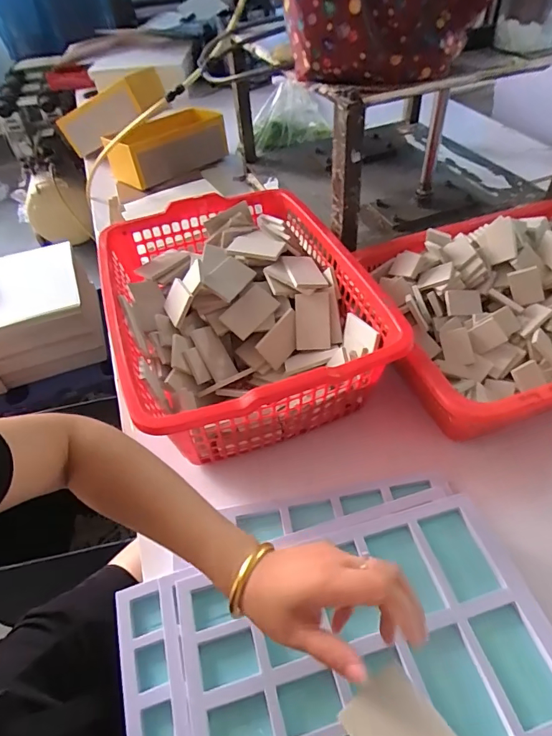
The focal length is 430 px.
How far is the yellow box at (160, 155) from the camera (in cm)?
125.4
